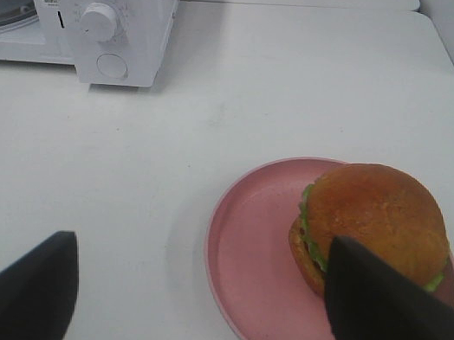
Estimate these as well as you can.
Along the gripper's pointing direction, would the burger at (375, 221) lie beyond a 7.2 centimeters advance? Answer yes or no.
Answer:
Yes.
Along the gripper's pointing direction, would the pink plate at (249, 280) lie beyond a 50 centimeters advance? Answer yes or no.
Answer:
No.
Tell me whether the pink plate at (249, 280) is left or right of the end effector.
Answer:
Right.
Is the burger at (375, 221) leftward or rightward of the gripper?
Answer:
Right.
